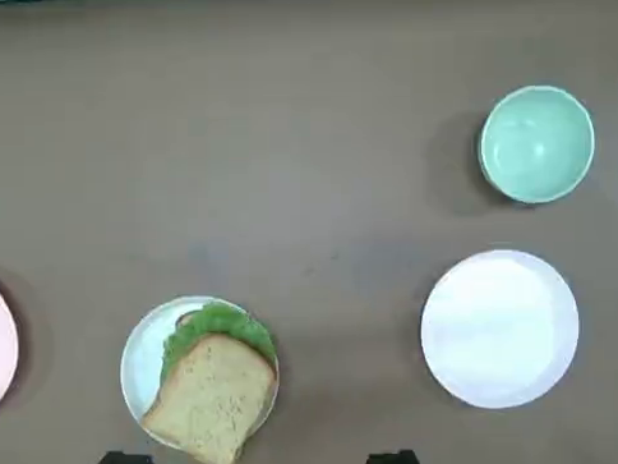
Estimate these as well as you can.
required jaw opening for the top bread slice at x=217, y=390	0.108 metres.
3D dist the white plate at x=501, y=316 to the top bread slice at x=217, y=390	0.341 metres.
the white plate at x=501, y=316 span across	0.185 metres.
